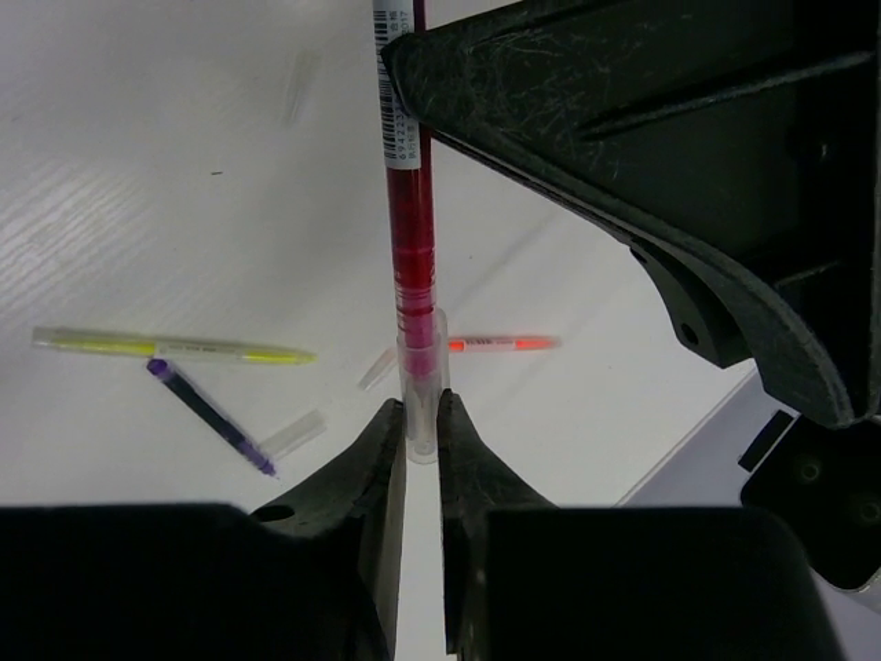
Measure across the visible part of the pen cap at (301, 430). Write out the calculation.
True span: about 4.3 cm
Edge pixels: (266, 453), (322, 418)
Span in the image = sqrt((322 - 266)^2 + (453 - 418)^2) = 66 px
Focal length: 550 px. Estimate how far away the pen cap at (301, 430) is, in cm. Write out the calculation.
Depth = focal length * true span / span in the image = 550 * 4.3 / 66 = 35.8 cm
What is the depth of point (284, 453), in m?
0.367
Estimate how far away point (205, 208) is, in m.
0.276
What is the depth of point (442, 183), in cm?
33.5
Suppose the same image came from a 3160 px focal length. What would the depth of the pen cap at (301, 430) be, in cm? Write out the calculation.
Depth = focal length * true span / span in the image = 3160 * 4.3 / 66 = 205.9 cm
